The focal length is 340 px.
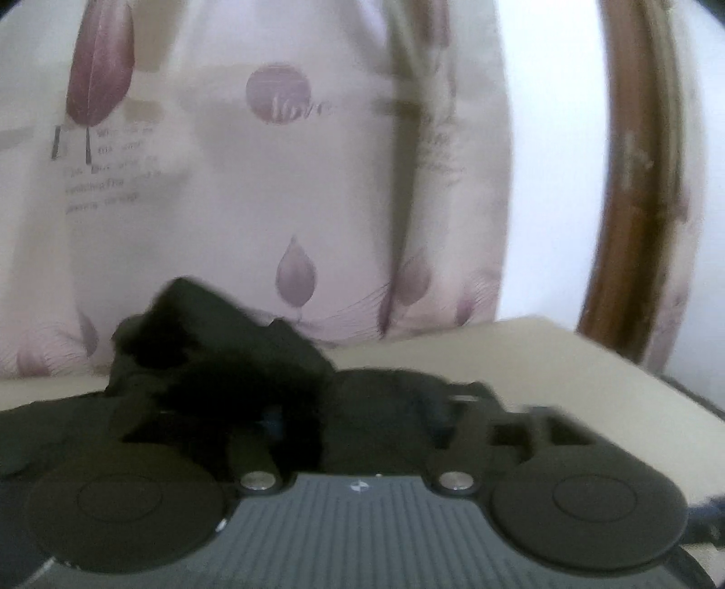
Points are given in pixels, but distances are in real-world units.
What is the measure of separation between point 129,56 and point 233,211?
8.49 inches

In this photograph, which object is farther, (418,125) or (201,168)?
(418,125)

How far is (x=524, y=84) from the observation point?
0.44 m

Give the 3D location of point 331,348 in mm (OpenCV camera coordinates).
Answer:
(-36, 65, 475)

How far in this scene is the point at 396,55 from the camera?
1.146ft

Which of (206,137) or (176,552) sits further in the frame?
(206,137)

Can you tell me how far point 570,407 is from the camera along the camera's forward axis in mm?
372

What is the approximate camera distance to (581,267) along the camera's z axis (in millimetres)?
671

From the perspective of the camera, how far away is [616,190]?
2.144 ft

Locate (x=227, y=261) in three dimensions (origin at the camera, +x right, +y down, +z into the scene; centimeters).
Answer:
(-15.0, -4.8, 37.0)

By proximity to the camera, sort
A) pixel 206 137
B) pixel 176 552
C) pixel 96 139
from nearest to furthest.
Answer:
pixel 176 552, pixel 96 139, pixel 206 137

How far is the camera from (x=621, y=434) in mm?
307

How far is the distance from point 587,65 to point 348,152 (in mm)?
641

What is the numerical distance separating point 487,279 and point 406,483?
52.6 cm

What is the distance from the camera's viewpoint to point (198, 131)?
29.6 cm

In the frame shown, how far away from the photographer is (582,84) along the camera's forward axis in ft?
1.61

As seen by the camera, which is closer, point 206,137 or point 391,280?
point 206,137

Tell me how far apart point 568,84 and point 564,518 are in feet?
2.49

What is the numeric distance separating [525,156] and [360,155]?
0.31 meters

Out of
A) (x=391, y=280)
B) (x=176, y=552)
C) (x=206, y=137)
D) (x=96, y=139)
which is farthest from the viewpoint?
(x=391, y=280)

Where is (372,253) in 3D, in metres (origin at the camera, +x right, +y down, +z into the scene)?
(0.021, -0.066, 0.450)

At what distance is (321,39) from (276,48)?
57 mm

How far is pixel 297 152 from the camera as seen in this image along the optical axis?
358 millimetres
